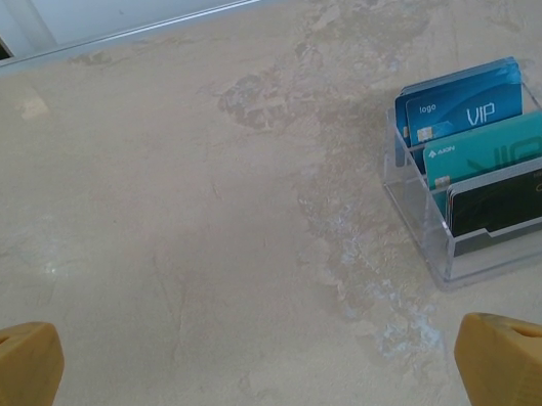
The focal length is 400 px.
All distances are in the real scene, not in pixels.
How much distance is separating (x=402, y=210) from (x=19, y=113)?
39.8 centimetres

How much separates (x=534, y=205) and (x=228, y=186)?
223mm

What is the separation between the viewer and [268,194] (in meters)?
0.332

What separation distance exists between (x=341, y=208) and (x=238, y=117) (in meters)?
0.137

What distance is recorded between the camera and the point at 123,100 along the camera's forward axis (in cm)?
40.7

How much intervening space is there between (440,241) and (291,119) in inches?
6.66

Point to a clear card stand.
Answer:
[417, 224]

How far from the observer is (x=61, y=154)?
0.375 metres

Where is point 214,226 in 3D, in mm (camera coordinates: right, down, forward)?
(-46, 19, 321)

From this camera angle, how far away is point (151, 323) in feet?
0.932

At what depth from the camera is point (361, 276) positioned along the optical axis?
0.954 ft

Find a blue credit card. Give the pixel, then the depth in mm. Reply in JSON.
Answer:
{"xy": [465, 109], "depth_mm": 283}

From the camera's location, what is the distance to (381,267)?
293 mm

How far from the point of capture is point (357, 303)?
281 millimetres

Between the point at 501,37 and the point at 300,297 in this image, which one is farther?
the point at 501,37

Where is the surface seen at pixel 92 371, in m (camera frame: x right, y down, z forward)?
(-0.122, 0.116, 0.270)

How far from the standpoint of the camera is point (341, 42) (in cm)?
42.5

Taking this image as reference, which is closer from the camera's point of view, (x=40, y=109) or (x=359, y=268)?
(x=359, y=268)

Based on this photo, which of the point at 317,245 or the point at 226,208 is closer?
the point at 317,245
